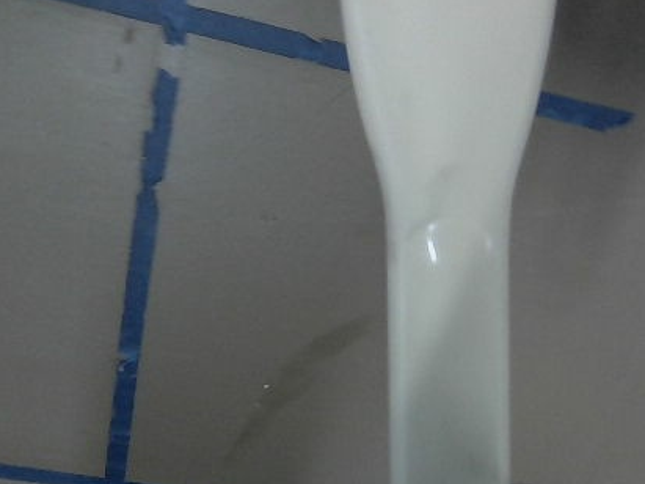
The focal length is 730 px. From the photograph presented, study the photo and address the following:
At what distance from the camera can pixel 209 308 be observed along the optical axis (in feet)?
1.086

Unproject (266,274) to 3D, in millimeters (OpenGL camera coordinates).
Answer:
(-25, -14, -328)

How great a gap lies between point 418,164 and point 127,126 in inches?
7.45

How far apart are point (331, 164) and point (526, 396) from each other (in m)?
0.175

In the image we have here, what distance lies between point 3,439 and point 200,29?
207 millimetres

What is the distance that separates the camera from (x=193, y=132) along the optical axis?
29.5 cm

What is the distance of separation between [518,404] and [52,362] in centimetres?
23.4

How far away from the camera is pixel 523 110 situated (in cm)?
12.7

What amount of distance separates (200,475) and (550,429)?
192 millimetres

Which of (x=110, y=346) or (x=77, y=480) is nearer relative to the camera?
(x=110, y=346)

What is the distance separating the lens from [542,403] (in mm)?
390

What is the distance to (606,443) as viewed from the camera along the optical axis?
0.413 m

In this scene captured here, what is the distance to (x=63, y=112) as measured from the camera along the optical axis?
0.284 metres

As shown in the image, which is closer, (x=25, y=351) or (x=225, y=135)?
(x=225, y=135)

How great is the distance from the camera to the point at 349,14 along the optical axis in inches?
5.15

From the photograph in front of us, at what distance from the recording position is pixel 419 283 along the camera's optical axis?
0.130m

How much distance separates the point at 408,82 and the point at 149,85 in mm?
181

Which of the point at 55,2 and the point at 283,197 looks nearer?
the point at 55,2

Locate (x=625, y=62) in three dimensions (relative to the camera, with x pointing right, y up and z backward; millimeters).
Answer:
(130, 78, -308)

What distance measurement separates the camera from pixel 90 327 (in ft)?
1.070

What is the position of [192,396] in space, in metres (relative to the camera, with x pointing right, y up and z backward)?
(-0.061, -0.073, -0.351)

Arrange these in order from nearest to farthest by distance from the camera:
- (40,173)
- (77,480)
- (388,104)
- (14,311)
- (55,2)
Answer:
(388,104), (55,2), (40,173), (14,311), (77,480)

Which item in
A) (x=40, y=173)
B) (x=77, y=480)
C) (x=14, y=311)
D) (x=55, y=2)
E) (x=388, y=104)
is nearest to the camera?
(x=388, y=104)
